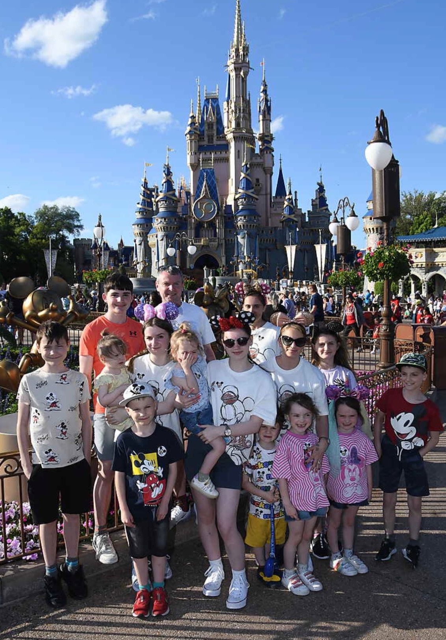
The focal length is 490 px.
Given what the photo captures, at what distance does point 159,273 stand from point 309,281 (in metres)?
53.0

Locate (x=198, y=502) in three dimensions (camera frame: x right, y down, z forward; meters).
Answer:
(-0.17, 1.29, 3.46)

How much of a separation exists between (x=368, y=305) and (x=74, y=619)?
1938 centimetres

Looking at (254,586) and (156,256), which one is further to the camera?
(156,256)

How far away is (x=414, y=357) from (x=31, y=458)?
2993 millimetres

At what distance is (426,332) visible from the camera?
30.9 feet

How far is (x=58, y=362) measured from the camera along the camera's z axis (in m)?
3.39

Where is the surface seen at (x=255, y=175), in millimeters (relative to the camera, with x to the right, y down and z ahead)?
(4896, -21519, 72812)

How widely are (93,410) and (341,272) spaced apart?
68.0 feet

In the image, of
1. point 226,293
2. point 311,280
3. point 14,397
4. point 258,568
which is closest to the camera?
point 258,568

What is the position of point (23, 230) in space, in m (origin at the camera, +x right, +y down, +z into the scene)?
(-21.49, -9.69, 52.78)

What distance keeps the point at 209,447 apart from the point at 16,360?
26.2 feet

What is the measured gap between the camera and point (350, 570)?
3592mm

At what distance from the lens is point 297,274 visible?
67.9 metres

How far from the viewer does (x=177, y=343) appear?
135 inches

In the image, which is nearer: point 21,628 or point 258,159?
point 21,628

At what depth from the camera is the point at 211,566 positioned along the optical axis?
349cm

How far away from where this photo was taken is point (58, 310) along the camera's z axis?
4469 millimetres

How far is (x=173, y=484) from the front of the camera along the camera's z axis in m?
3.28

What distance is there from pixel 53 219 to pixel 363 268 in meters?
66.6

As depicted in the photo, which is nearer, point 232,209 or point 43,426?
point 43,426

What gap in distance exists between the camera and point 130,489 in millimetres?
3211

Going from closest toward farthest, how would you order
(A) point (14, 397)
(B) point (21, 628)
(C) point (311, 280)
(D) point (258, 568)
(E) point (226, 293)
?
(B) point (21, 628)
(D) point (258, 568)
(E) point (226, 293)
(A) point (14, 397)
(C) point (311, 280)
